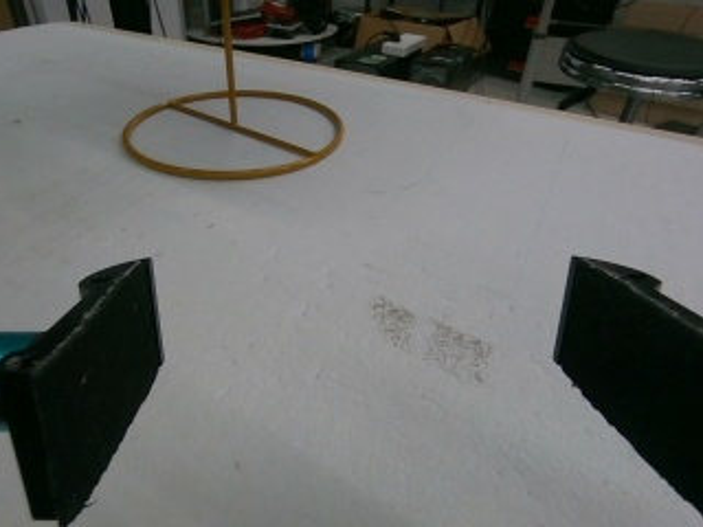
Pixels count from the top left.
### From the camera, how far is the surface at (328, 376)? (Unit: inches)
6.8 in

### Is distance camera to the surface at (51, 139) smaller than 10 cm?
no

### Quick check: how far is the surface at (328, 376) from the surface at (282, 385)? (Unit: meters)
0.017 m

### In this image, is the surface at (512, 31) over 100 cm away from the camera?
yes

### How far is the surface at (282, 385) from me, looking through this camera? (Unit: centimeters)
16.9 cm

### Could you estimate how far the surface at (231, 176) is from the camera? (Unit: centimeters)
28.4 cm

